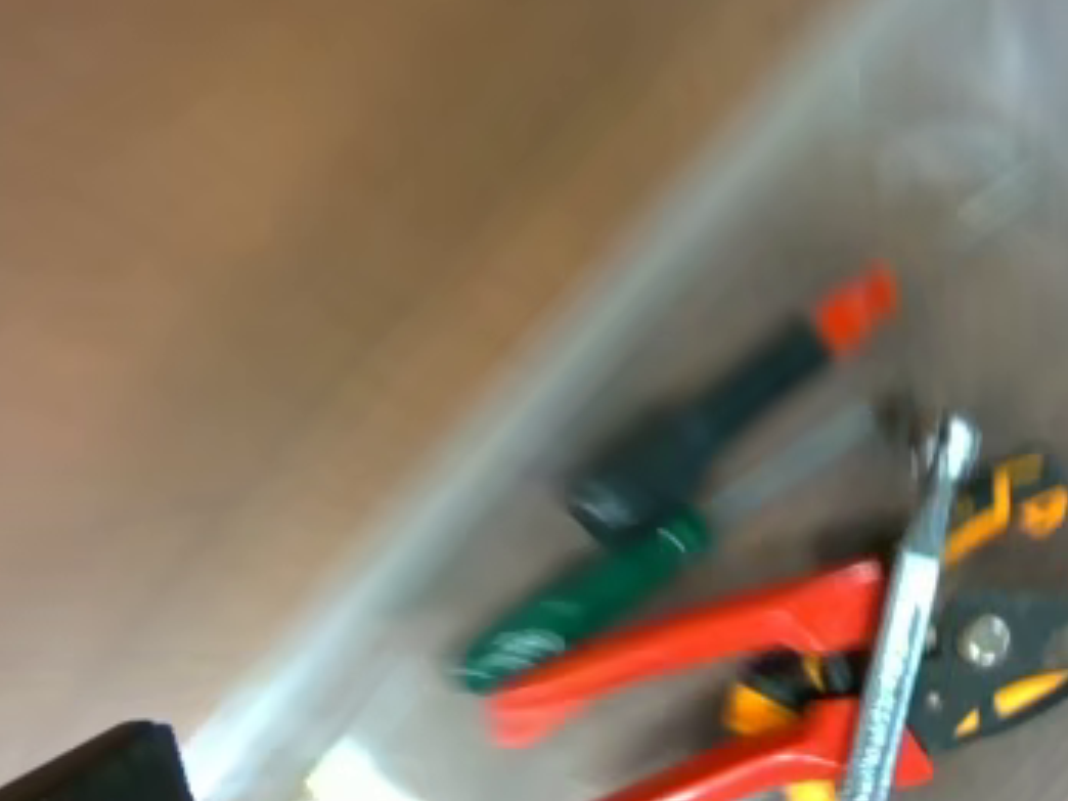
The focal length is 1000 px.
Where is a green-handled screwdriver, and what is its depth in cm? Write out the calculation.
Location: (596, 590)
Edge pixels: (459, 680), (880, 416)
Size in the image = sqrt((880 - 459)^2 + (680 - 416)^2) = 497 px
Real size ≈ 12.7 cm
Distance = focal length * real size / size in the image = 1000 * 12.7 / 497 = 25.6 cm
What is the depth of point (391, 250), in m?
0.263
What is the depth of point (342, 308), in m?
0.263
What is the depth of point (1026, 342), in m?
0.260
